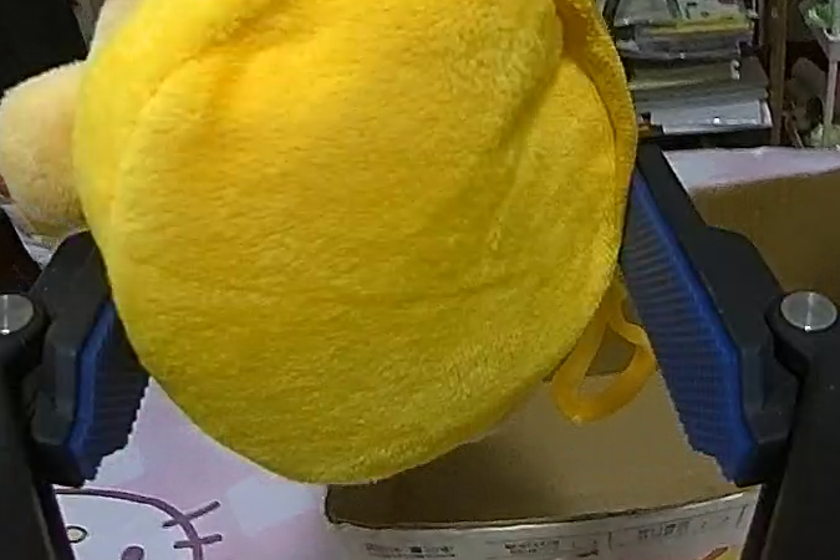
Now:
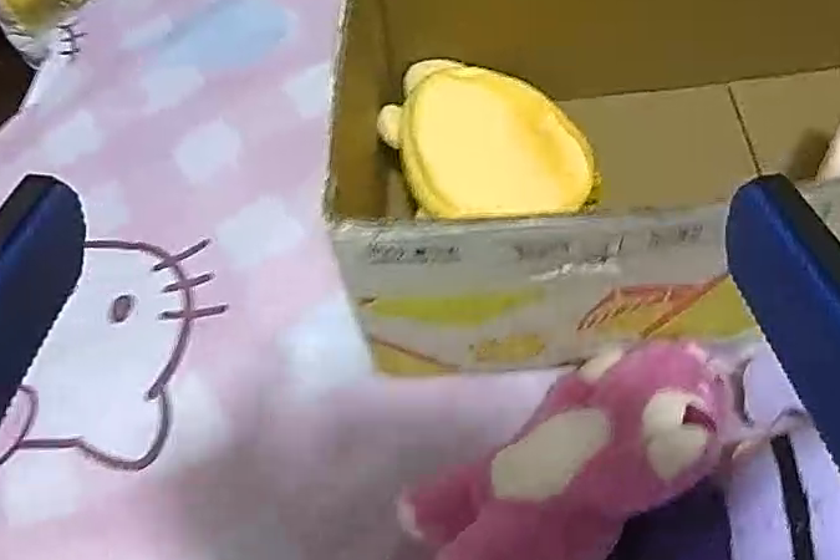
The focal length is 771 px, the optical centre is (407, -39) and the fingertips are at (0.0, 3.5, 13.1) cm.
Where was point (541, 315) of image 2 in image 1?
out of view
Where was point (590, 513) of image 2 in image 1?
out of view
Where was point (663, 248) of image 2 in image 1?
[651, 540]
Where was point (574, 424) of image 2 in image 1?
out of view
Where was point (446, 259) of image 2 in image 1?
[441, 555]
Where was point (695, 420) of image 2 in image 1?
out of view
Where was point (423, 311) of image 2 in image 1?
out of view
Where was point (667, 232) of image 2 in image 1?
[654, 527]
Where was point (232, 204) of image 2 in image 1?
[241, 473]
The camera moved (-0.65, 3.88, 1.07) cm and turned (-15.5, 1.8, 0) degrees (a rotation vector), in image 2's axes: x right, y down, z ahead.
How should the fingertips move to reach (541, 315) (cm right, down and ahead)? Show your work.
Same point in image 1: out of view, so can't triangulate
Depth ≈ 22.6 cm
Right of the camera ≈ 4.3 cm
Down from the camera ≈ 11.4 cm
Offset = (right, down, depth) − fingertips = (4.3, 11.4, 22.6) − (0.0, 3.5, 13.1) = (4.3, 7.9, 9.5) cm
Between the fingers? no
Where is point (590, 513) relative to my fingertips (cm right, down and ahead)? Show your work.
Same point in image 1: out of view, so can't triangulate
Depth ≈ 18.1 cm
Right of the camera ≈ 5.5 cm
Down from the camera ≈ 16.4 cm
Offset = (right, down, depth) − fingertips = (5.5, 16.4, 18.1) − (0.0, 3.5, 13.1) = (5.5, 12.9, 5.0) cm
Between the fingers? no
